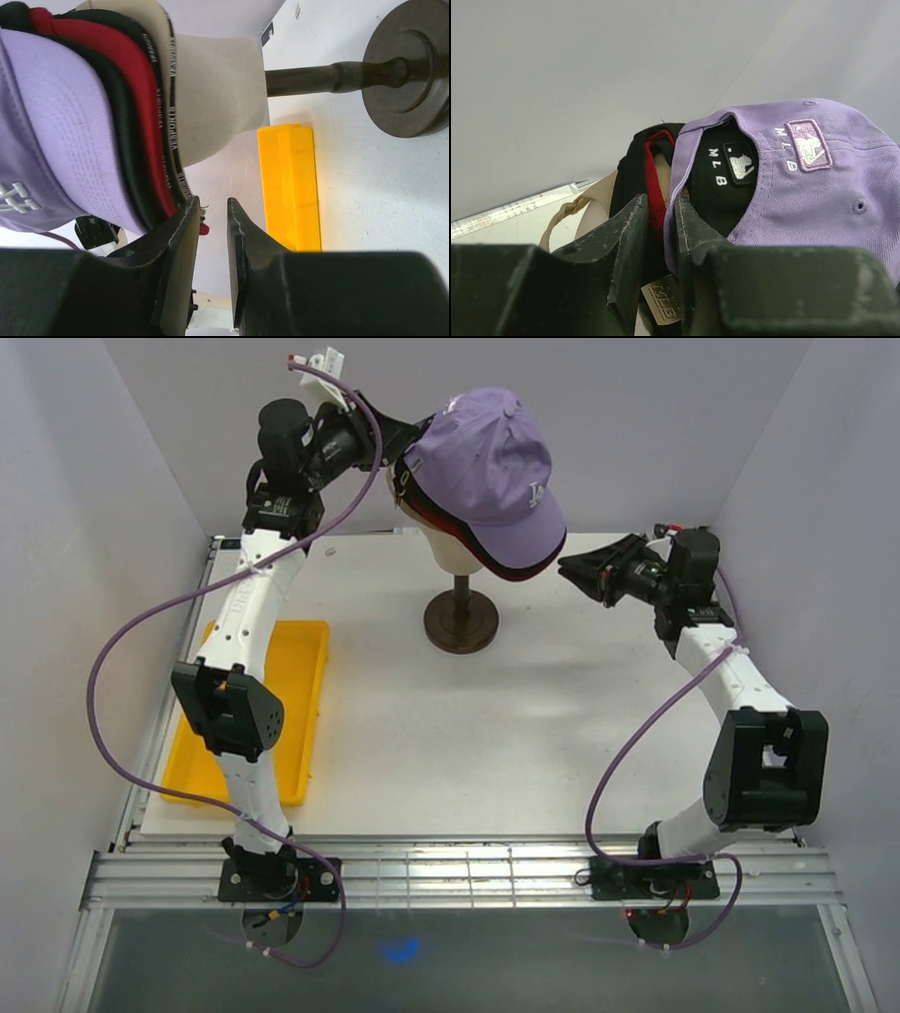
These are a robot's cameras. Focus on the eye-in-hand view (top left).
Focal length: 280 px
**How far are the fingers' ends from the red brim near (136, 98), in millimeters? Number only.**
65

